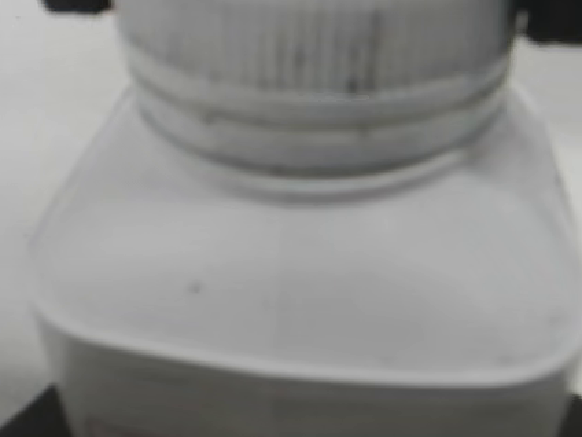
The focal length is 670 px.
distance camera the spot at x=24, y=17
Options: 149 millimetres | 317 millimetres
317 millimetres
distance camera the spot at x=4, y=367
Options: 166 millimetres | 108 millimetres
166 millimetres
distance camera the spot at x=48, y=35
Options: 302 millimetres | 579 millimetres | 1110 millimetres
302 millimetres
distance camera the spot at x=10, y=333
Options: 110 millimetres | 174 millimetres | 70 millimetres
174 millimetres
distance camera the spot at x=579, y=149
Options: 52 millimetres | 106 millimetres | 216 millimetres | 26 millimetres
216 millimetres
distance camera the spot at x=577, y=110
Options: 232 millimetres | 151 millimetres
232 millimetres
